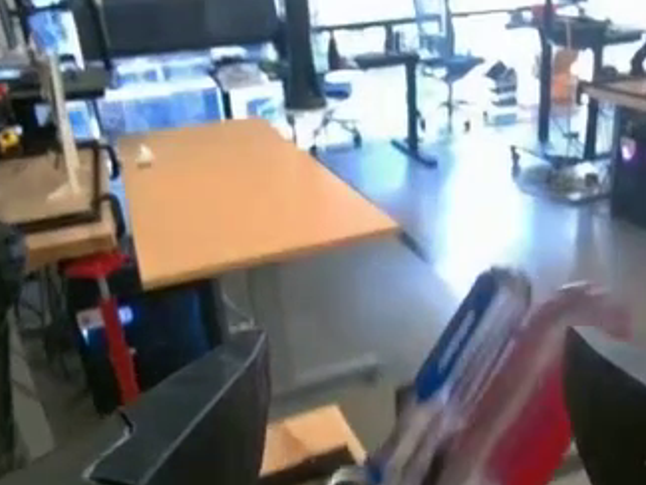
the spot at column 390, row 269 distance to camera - 3243 millimeters
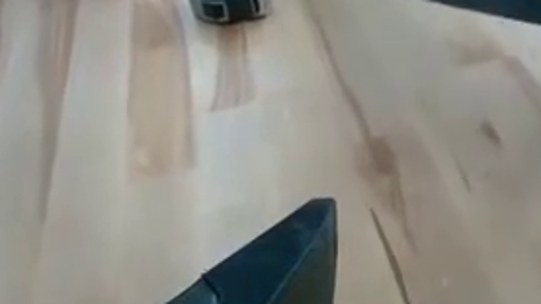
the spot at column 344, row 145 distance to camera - 384 millimeters
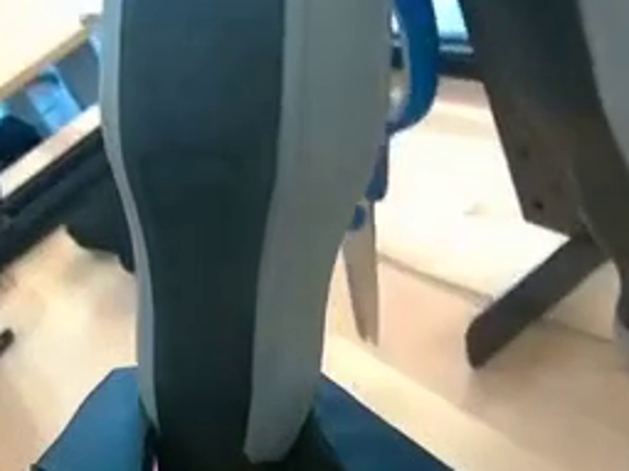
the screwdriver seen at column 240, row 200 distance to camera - 78 millimeters
